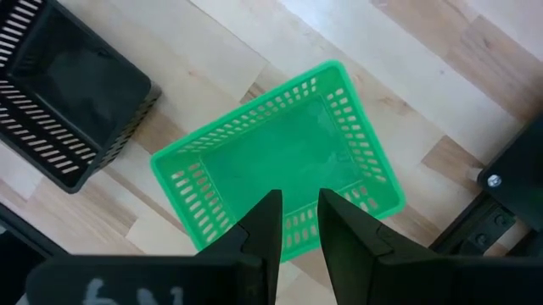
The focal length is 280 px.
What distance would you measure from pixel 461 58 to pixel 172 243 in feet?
1.020

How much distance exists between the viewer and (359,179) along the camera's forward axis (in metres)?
0.248

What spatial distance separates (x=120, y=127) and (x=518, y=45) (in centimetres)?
32.8

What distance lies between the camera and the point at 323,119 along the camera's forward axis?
24.5cm

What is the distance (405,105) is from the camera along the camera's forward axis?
23.7 cm

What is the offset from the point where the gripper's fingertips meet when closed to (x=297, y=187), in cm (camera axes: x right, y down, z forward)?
(1.1, 1.2, 14.6)

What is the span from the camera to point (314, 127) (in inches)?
9.69

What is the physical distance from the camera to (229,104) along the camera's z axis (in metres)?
0.250

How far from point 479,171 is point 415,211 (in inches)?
2.45

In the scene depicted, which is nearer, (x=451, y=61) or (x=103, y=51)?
(x=451, y=61)

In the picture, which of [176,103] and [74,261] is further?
[176,103]

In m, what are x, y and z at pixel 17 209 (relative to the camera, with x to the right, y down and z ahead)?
(-0.269, 0.057, 0.286)

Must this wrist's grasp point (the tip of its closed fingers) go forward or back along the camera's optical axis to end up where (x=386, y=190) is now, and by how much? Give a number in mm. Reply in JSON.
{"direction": "forward", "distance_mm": 94}

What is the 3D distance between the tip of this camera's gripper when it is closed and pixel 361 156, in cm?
13.2

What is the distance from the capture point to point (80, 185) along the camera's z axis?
0.215m

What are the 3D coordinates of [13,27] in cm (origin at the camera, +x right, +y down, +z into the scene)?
(-23.3, -11.4, 24.5)

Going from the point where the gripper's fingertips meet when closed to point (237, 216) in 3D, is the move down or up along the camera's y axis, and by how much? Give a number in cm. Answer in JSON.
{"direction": "down", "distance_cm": 4.0}

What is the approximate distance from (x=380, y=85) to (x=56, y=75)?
0.988 ft

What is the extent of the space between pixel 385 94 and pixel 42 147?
11.61 inches

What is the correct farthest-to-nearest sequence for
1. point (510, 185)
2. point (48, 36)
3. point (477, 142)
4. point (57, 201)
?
point (57, 201) > point (48, 36) > point (477, 142) > point (510, 185)

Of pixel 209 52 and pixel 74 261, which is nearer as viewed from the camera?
pixel 74 261

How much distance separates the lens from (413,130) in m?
0.239

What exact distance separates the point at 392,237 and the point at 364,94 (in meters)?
0.193

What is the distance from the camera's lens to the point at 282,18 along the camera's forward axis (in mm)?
236

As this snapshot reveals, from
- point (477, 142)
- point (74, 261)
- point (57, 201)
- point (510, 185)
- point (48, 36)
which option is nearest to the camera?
point (74, 261)

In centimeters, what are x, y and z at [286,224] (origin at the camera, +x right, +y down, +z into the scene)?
(1.1, 6.2, 25.0)

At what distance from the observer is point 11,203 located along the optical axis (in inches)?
11.26
